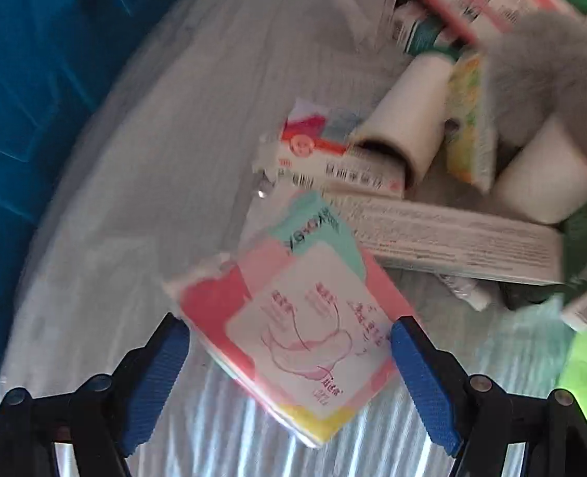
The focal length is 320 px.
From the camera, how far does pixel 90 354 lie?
14.2cm

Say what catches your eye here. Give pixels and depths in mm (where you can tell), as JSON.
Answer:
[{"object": "grey fluffy toy", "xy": [559, 75]}, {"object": "long white box", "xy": [449, 241], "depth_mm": 137}]

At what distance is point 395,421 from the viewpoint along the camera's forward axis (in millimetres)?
137

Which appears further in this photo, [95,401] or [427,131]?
[427,131]

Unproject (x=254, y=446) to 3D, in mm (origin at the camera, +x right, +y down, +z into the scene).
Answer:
(-18, 102, 132)

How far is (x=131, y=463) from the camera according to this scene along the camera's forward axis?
0.12 m

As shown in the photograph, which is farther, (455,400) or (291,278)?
(291,278)

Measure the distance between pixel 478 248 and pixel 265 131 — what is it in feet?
0.46

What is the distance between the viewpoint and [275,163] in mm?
169

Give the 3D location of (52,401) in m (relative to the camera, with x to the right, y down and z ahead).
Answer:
(-0.066, 0.045, 0.060)

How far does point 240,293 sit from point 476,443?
0.278 feet

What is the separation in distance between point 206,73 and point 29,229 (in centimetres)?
17.2

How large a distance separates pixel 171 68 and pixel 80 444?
254 millimetres

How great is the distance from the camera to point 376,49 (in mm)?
229

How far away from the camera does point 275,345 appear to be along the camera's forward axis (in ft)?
0.34

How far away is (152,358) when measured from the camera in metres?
0.08

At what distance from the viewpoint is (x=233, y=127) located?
0.637ft

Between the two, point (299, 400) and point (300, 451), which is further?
point (300, 451)
